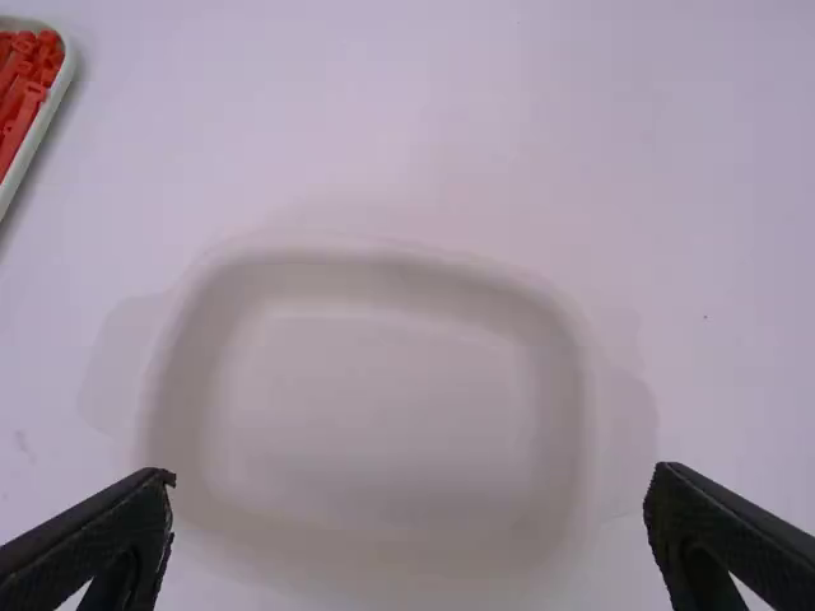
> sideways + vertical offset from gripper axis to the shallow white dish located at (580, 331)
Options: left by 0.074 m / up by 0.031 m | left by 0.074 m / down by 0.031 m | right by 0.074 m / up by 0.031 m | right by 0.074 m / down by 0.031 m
right by 0.074 m / down by 0.031 m
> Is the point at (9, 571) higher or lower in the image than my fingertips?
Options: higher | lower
lower
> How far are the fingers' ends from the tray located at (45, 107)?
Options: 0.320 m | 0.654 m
0.320 m
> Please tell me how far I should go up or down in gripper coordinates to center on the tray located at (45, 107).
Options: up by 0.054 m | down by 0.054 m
up by 0.054 m
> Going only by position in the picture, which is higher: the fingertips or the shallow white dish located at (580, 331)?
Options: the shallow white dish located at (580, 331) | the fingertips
the shallow white dish located at (580, 331)
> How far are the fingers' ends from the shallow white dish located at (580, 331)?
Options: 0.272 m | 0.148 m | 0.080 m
0.148 m
